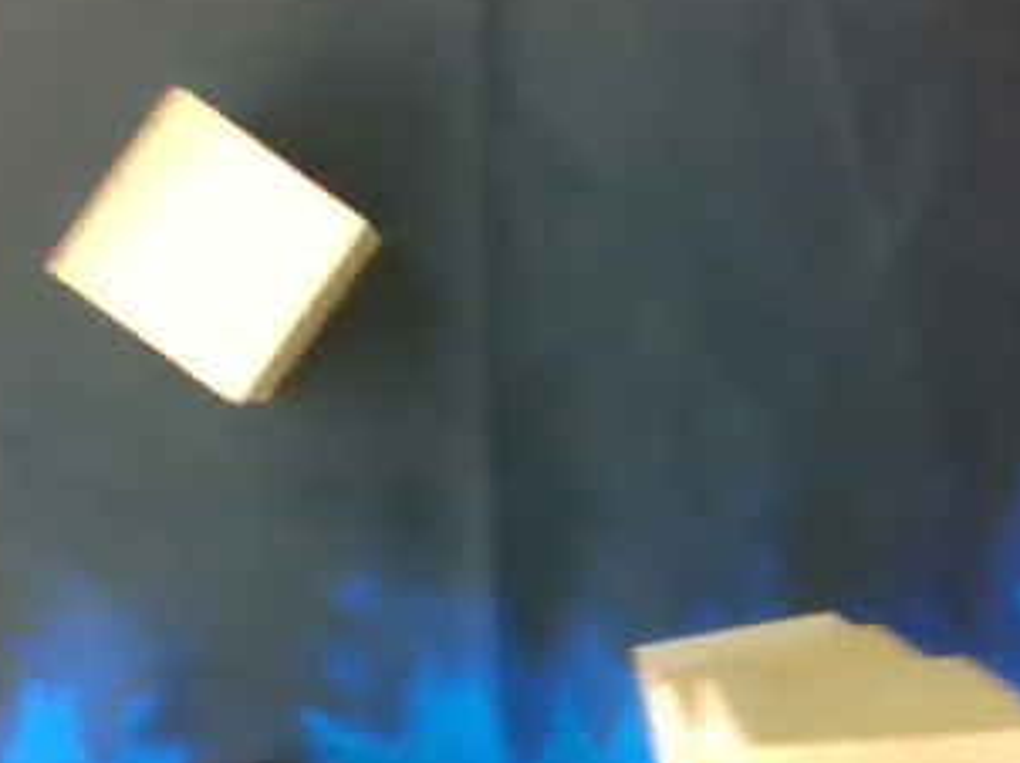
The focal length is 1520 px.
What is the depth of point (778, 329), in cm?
46.1
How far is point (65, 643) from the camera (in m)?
0.471
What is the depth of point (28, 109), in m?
0.464
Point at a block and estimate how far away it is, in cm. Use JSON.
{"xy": [214, 251], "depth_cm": 40.6}
